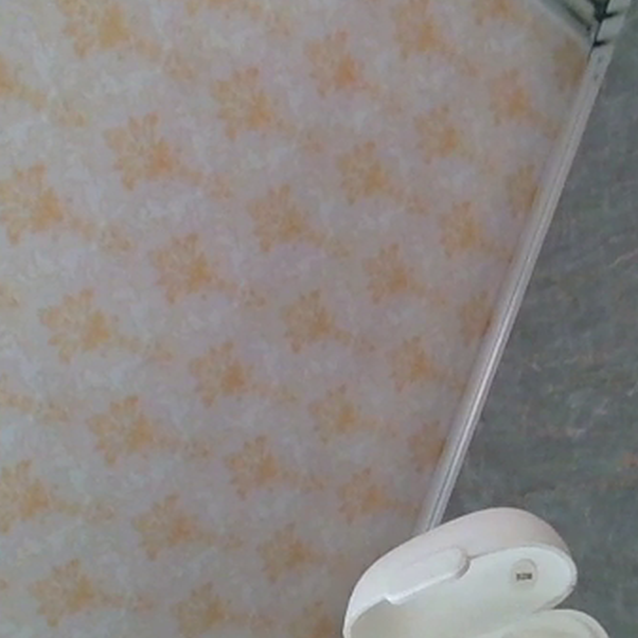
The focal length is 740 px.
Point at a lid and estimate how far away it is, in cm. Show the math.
Pixel: (493, 567)
Opposite edges: (345, 625), (560, 541)
Apparent size = √((560 - 345)² + (625 - 541)²) = 231 px
Physical size ≈ 4.4 cm
Distance from the camera = focal length × physical size / apparent size = 740 × 4.4 / 231 = 14.1 cm
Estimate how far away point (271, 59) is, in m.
0.609
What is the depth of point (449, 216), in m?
0.733
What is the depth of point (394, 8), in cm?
65.6
